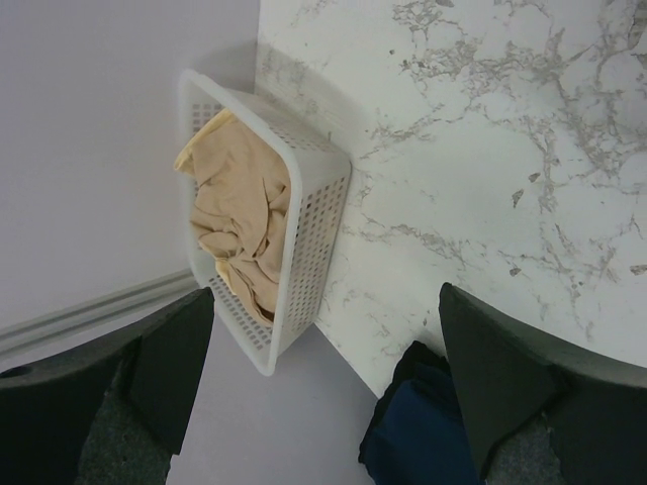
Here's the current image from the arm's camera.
Seen from the camera, the offset of the beige cloth seen at (239,217) from the white slotted plastic basket seen at (317,167) is 0.113 metres left, 0.038 metres down and 0.163 metres forward.
The side of the image the white slotted plastic basket seen at (317,167) must move toward to reach the teal-blue cloth seen at (419,447) is the right.
Toward the beige cloth seen at (239,217), the teal-blue cloth seen at (419,447) must move in the image in this vertical direction: up.
